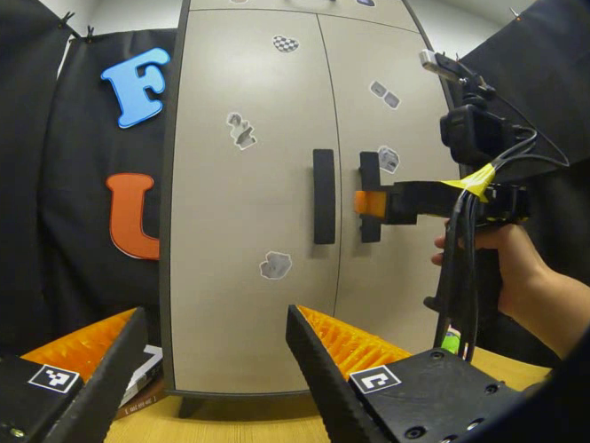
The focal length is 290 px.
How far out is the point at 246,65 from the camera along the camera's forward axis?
0.367 m

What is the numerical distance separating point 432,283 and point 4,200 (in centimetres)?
97.1

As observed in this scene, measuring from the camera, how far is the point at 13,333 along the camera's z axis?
419 mm

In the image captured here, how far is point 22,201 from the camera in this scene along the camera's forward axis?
504 millimetres

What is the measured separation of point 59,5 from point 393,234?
1851 millimetres

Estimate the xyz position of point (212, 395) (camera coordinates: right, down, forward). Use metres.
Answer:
(-0.108, 0.328, 0.369)

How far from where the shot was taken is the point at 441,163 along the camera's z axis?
1.419 ft

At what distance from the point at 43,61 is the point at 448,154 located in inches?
43.71

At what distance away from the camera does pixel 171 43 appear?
0.746 metres

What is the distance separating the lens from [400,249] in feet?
1.378

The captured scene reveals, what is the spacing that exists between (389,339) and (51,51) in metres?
1.250

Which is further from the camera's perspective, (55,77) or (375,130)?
(55,77)

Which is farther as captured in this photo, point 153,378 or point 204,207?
point 153,378

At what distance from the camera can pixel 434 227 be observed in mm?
432

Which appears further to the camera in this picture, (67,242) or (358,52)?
(67,242)

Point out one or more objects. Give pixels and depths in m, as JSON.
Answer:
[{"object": "cabinet", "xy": [246, 219], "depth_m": 0.374}]

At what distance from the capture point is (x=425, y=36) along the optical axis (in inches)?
17.22

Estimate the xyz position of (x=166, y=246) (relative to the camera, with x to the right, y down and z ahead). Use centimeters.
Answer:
(-17.0, 4.2, 35.2)
